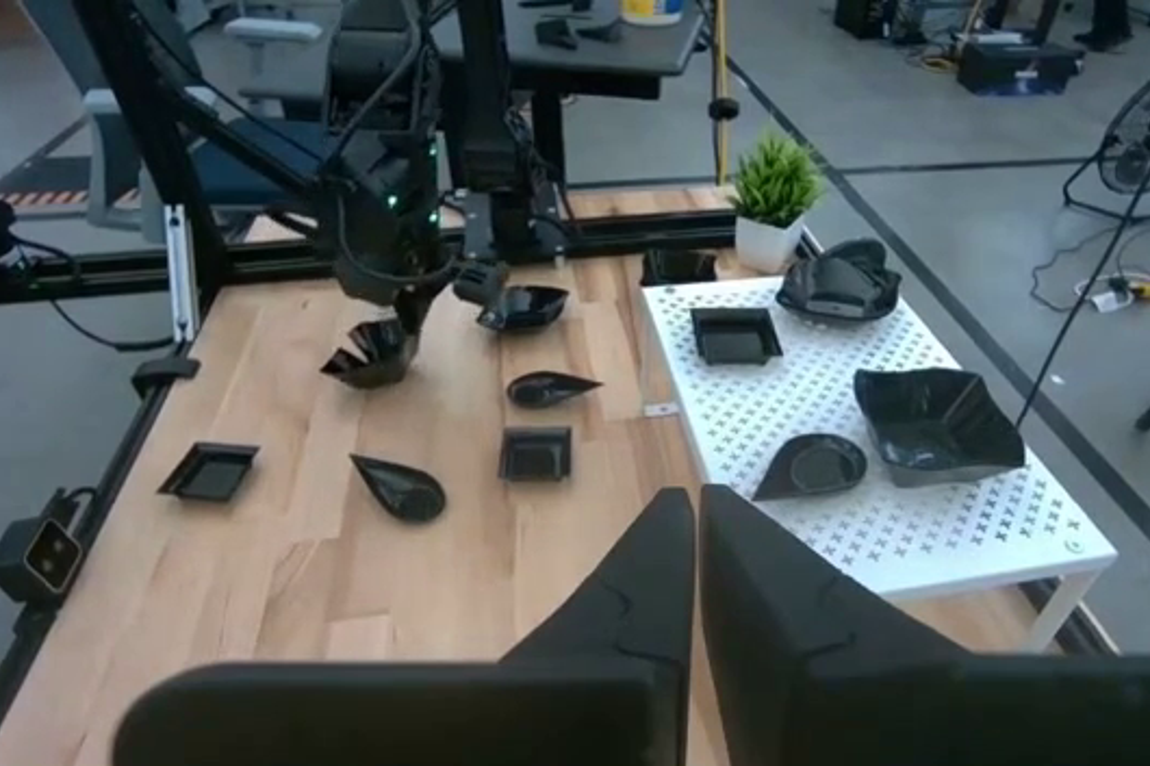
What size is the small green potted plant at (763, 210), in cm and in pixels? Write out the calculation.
Real size ~ 14.8 cm
Edge pixels: (740, 260), (795, 144)
Size in the image = sqrt((795 - 740)**2 + (260 - 144)**2) = 128 px
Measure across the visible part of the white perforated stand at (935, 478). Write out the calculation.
Real size ~ 37.1 cm
Edge pixels: (649, 289), (1093, 582)
Size in the image = sqrt((1093 - 649)**2 + (582 - 289)**2) = 532 px
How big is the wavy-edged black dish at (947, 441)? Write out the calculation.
Real size ~ 8.3 cm
Edge pixels: (870, 430), (1011, 425)
Size in the image = sqrt((1011 - 870)**2 + (430 - 425)**2) = 141 px
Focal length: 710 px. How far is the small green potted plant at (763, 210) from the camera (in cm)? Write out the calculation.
Depth = focal length * real size / size in the image = 710 * 14.8 / 128 = 82.1 cm
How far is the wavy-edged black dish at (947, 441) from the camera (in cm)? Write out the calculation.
Depth = focal length * real size / size in the image = 710 * 8.3 / 141 = 41.8 cm
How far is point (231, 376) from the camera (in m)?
0.721
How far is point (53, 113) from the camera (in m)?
3.445
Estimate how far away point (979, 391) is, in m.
0.448
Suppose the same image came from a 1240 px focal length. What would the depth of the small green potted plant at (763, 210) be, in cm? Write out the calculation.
Depth = focal length * real size / size in the image = 1240 * 14.8 / 128 = 143.4 cm
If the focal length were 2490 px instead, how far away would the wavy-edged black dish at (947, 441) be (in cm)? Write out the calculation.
Depth = focal length * real size / size in the image = 2490 * 8.3 / 141 = 146.6 cm
